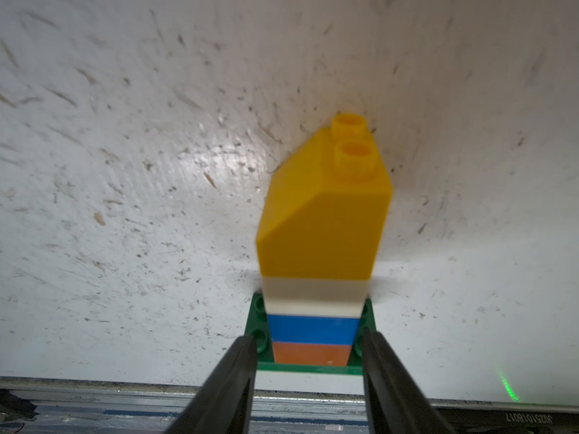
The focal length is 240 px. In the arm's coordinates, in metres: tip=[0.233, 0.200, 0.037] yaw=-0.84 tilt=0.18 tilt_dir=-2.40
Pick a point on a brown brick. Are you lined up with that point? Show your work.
Brown brick: at (312, 353)
Where the gripper would land: (306, 337)
Error right in the picture: about 0.003 m
Error up in the picture: about -0.012 m
Picture right, in the arm's axes = (cos(yaw), sin(yaw)) = (cos(-0.84), sin(-0.84)) = (0.667, -0.745)
Picture up, in the arm's axes = (-sin(yaw), cos(yaw)) = (0.745, 0.667)
Move = error right * picture right + error up * picture up = 0.003 * (0.667, -0.745) + (-0.012) * (0.745, 0.667) = (-0.007, -0.010) m
Goal = tip + move = (0.233, 0.200) + (-0.007, -0.010) = (0.226, 0.190) m
Length of the move = sqrt((-0.007)^2 + (-0.010)^2) = 0.012 m
Lined up (within 0.02 m)? 0.012 < 0.02, so yes
